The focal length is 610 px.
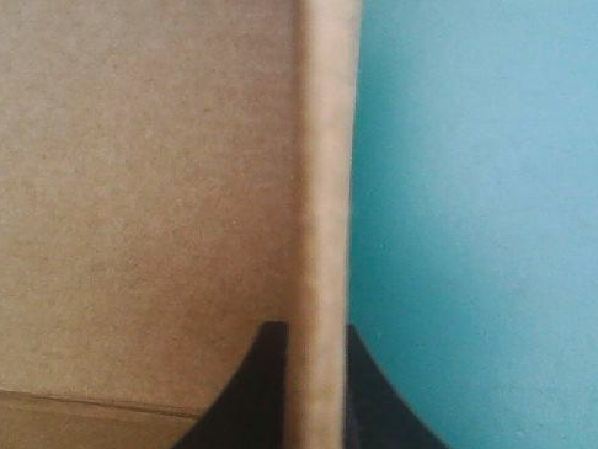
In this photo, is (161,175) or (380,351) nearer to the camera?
(161,175)

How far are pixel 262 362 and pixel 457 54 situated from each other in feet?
0.620

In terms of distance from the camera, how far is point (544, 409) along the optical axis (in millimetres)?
241

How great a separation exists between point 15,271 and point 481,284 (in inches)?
6.70

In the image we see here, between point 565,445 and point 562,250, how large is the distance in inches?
2.97

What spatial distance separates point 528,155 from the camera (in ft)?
0.800

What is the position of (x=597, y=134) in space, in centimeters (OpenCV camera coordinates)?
(11.7, -3.5, 23.9)

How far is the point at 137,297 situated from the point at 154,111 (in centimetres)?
5.3

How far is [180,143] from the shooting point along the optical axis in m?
0.165

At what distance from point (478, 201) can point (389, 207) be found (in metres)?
0.036

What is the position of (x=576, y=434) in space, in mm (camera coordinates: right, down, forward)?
(107, 81, 238)

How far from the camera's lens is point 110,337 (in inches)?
6.97

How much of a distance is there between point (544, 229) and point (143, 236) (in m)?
0.158

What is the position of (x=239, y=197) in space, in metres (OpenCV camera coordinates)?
(-0.016, -0.007, 0.165)

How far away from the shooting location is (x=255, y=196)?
164mm

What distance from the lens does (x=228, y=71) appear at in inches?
6.30

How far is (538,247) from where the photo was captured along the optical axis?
0.243 meters

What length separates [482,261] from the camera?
0.246 metres

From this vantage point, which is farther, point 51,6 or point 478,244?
point 478,244

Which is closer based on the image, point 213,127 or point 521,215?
point 213,127

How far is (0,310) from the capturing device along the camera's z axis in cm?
18.0
